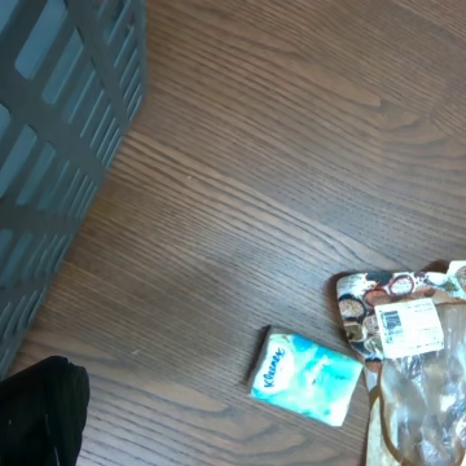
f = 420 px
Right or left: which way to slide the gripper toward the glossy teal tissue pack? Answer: Right
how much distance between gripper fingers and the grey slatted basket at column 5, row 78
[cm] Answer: Approximately 11.7 centimeters
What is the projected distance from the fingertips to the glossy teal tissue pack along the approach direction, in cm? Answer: Approximately 16.1 centimeters
